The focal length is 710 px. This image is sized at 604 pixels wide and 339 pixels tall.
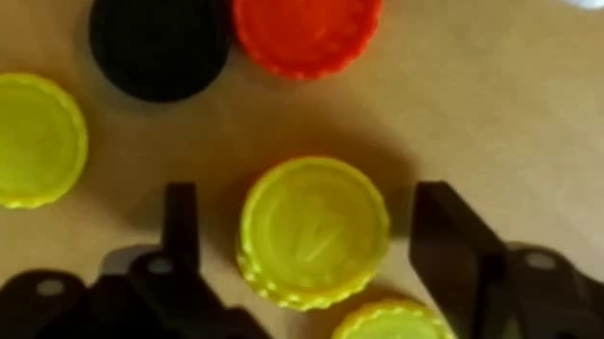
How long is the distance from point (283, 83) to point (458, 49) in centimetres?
4.0

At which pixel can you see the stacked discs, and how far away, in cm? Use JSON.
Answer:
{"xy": [314, 233], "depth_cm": 15.7}

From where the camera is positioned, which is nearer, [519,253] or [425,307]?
[519,253]

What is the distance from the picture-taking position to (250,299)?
180 millimetres

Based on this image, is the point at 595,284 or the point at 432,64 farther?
the point at 432,64

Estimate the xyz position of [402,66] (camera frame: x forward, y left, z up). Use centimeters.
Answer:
(16.5, -2.2, 2.4)

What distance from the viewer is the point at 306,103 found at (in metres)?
0.165

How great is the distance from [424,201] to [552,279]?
4.1 cm

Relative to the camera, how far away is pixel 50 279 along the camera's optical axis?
0.112m

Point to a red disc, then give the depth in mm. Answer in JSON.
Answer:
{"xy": [308, 13], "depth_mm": 154}

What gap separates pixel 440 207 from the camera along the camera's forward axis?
15.7 centimetres

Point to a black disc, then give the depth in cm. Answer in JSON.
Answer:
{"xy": [160, 31], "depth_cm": 15.0}

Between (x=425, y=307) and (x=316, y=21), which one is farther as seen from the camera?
(x=425, y=307)

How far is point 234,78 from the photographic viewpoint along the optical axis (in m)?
0.161

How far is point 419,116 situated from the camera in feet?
0.558

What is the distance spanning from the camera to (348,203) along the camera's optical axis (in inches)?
6.23

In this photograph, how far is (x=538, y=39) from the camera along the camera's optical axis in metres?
0.168

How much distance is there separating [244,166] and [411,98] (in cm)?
4.1

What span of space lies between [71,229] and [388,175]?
78mm

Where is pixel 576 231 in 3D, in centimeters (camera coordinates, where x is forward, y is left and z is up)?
(18.6, -6.5, -1.5)
